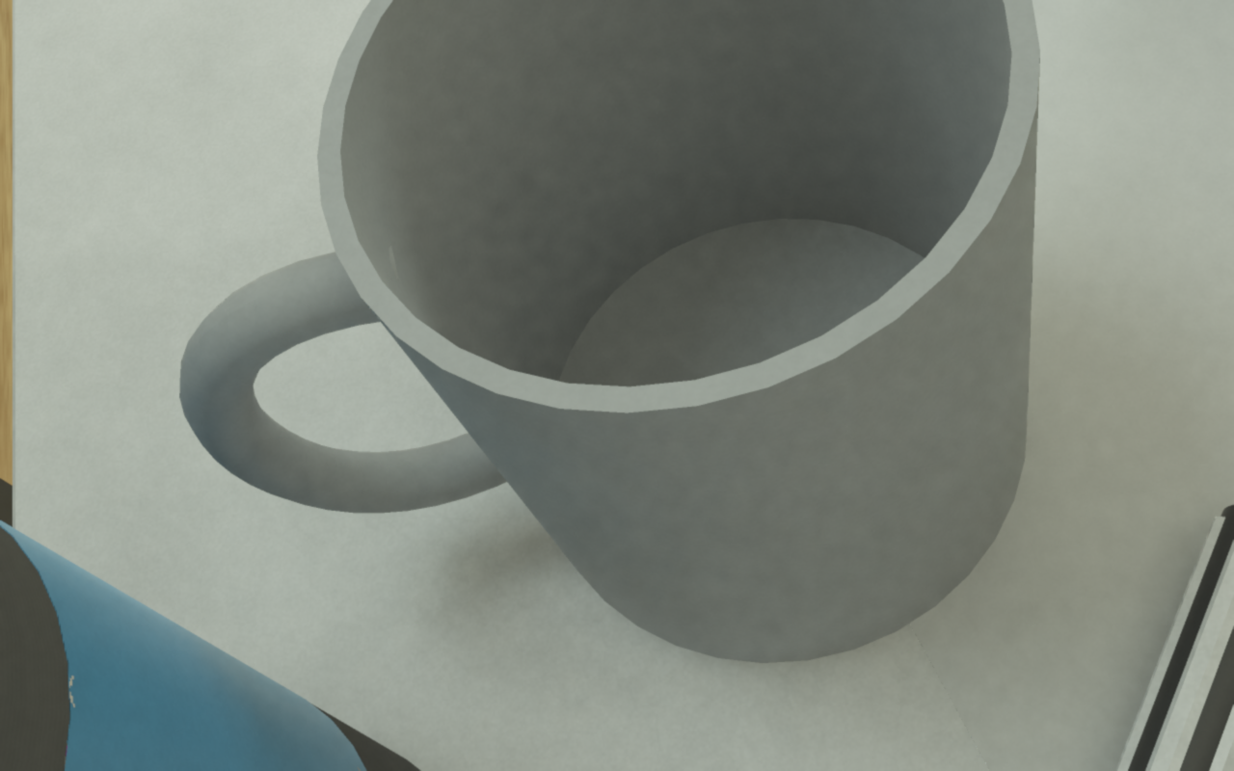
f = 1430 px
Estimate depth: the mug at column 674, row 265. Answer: The depth at the mug at column 674, row 265 is 26.5 cm.
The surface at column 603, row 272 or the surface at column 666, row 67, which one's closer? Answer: Of the surface at column 666, row 67 and the surface at column 603, row 272, the one in front from the camera's view is the surface at column 666, row 67.
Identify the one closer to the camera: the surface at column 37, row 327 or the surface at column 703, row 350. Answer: Of the surface at column 37, row 327 and the surface at column 703, row 350, nearest the camera position is the surface at column 703, row 350.
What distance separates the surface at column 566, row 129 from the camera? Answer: In this image, the depth of the surface at column 566, row 129 is roughly 22.6 cm.
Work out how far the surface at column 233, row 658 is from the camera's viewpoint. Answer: Measured from the camera, the surface at column 233, row 658 is 18.3 cm away.
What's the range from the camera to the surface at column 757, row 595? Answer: From the viewpoint of this photo, the surface at column 757, row 595 is 20.1 cm away.
